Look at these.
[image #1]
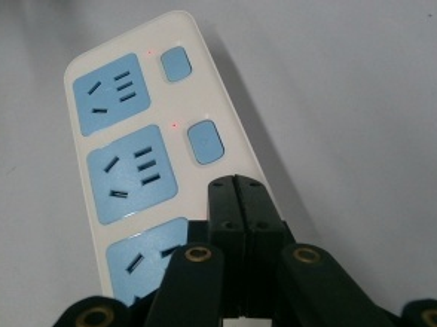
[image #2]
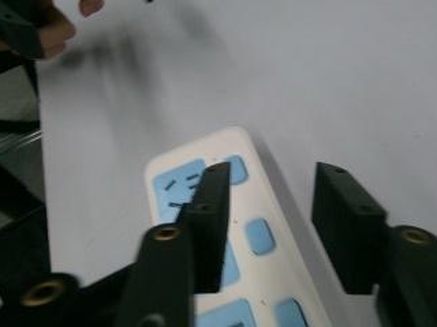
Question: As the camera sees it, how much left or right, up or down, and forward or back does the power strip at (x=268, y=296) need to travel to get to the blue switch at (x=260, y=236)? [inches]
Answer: 0.1 in left, 1.0 in up and 0.5 in forward

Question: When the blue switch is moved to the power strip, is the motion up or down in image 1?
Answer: down

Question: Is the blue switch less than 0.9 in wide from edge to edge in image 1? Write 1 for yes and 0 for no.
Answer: 1

